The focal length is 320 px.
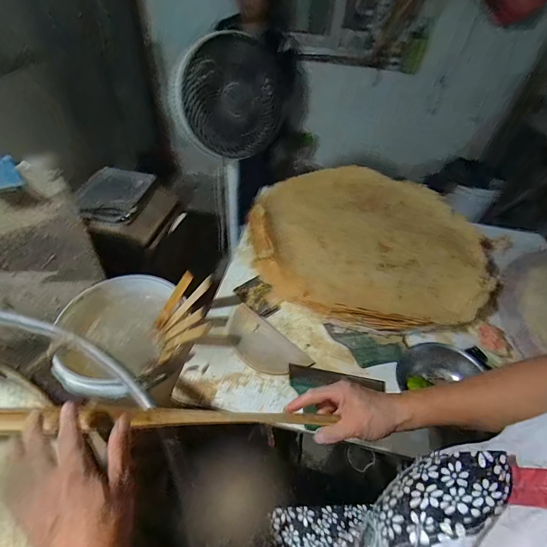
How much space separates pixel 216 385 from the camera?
62.7 cm

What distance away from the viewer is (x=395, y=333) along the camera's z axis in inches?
28.84

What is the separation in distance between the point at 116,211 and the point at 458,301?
2.934 feet

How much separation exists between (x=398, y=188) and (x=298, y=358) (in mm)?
685

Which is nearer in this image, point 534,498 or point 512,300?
point 534,498

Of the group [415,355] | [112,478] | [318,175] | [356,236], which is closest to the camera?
[112,478]

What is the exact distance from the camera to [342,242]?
89.3cm

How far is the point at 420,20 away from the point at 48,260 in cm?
179.5

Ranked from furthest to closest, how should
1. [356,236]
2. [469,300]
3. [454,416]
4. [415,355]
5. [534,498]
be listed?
[356,236] > [469,300] > [415,355] > [454,416] > [534,498]

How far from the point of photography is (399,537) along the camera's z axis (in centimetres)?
22.0

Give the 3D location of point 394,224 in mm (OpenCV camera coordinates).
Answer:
(362, -146, 964)

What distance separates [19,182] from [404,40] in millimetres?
1909

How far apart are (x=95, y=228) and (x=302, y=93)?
1389mm

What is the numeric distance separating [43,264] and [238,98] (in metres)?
0.64

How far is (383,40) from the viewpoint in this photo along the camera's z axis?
1.69 m

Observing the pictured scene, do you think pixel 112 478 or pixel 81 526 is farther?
pixel 112 478

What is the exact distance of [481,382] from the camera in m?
0.39

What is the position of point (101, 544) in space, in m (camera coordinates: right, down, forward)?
(-0.134, 0.210, 0.251)

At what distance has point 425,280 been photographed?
2.703ft

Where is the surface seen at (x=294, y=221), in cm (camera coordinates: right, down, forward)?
(6.1, -15.1, 94.2)

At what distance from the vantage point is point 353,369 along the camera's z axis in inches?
26.77

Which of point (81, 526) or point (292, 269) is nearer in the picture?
point (81, 526)

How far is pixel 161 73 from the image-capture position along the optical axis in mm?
2087
